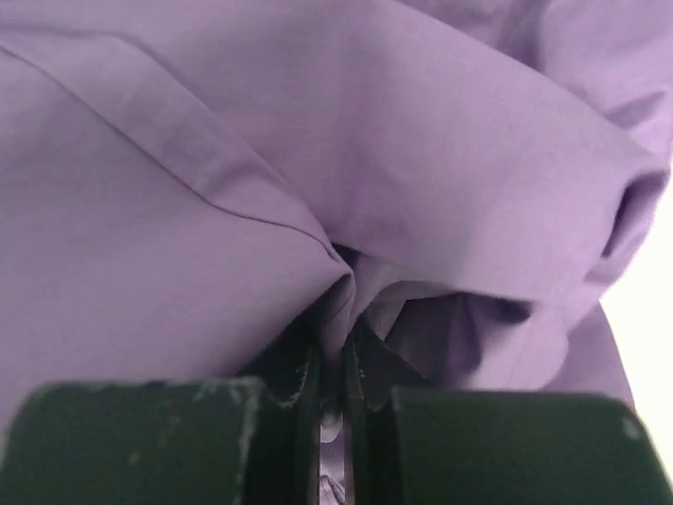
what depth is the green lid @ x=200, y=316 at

not in this picture

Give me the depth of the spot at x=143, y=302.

10.9 cm

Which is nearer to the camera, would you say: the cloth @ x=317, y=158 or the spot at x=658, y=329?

the cloth @ x=317, y=158

